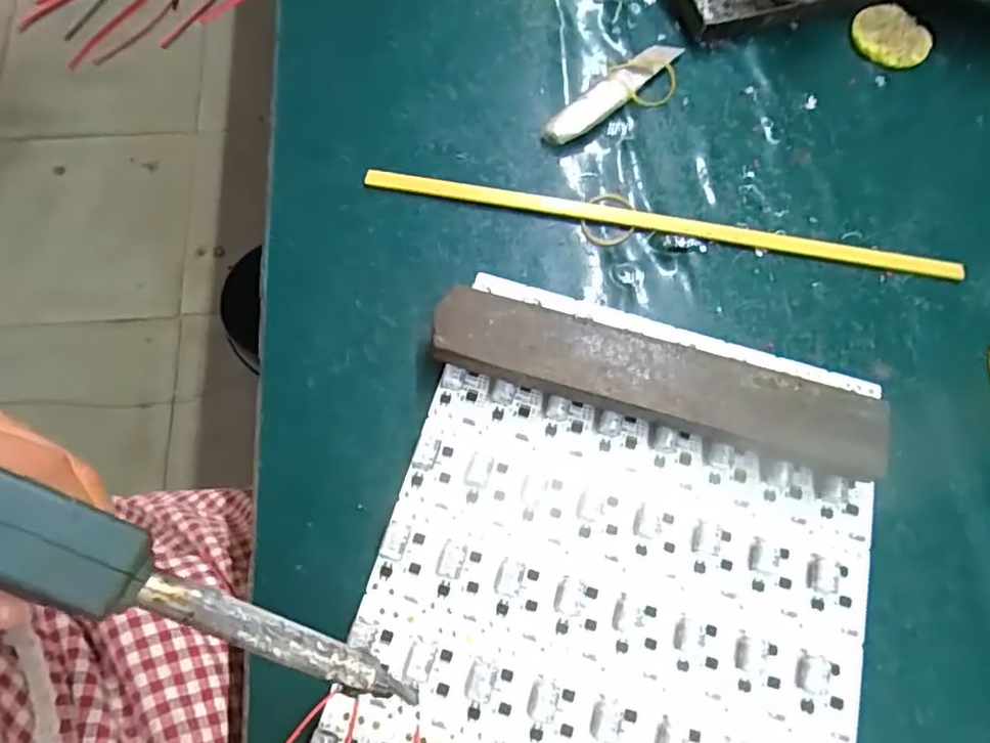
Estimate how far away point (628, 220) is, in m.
0.33
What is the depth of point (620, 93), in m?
0.36
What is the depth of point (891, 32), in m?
0.38
